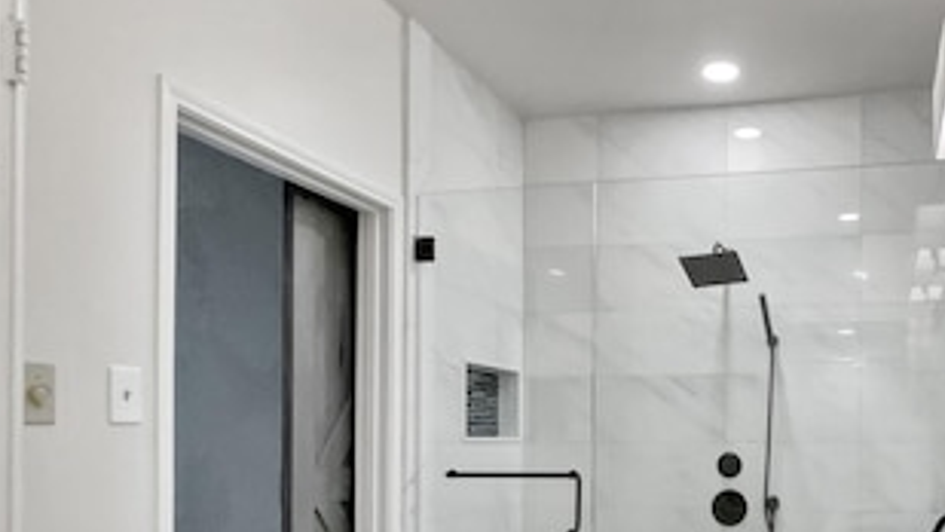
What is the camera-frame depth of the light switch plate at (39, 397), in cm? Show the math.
Edges: (38, 362), (38, 426)
Real size across the line of sight: about 12.0 cm
Size in the image = 426 - 362 = 64 px
Focal length: about 1230 px
Depth = focal length * real size / size in the image = 1230 * 12.0 / 64 = 230.6 cm
